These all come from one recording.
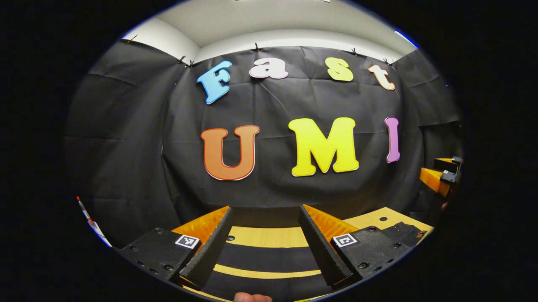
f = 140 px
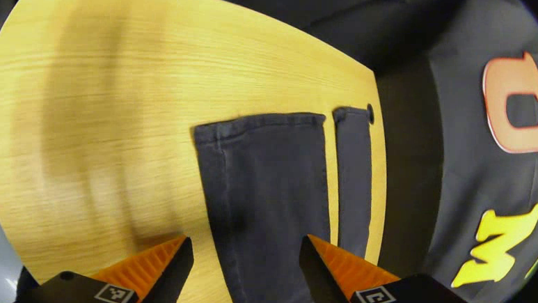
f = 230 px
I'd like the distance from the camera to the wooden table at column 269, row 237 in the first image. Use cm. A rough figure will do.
The wooden table at column 269, row 237 in the first image has a depth from the camera of 57 cm.
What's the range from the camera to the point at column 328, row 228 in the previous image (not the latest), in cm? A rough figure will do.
The depth at the point at column 328, row 228 in the previous image (not the latest) is 8 cm.
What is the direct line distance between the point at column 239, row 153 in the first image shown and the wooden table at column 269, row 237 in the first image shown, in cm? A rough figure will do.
The 3D distance between the point at column 239, row 153 in the first image shown and the wooden table at column 269, row 237 in the first image shown comes to 51 cm.
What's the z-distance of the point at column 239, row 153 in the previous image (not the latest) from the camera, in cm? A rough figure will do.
The camera sees the point at column 239, row 153 in the previous image (not the latest) at a depth of 60 cm.
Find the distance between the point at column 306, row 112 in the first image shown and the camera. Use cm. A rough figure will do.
From where the picture was taken, the point at column 306, row 112 in the first image shown is about 56 cm away.
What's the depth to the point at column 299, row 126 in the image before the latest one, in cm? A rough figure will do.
The point at column 299, row 126 in the image before the latest one lies at roughly 56 cm from the camera.
